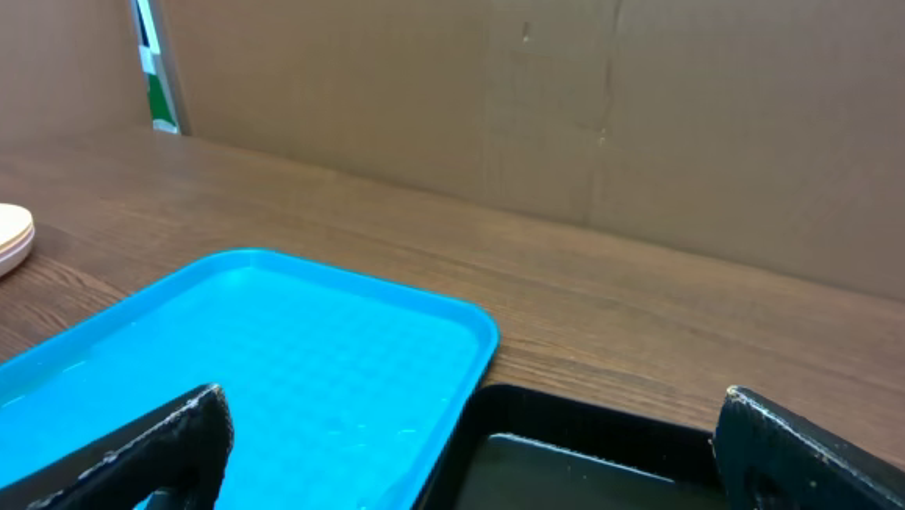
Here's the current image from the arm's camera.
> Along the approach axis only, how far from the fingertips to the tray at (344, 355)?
24.5 centimeters
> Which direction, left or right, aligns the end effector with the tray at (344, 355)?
left
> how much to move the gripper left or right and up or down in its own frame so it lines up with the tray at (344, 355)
10.0 centimeters to the left, 18.4 centimeters down
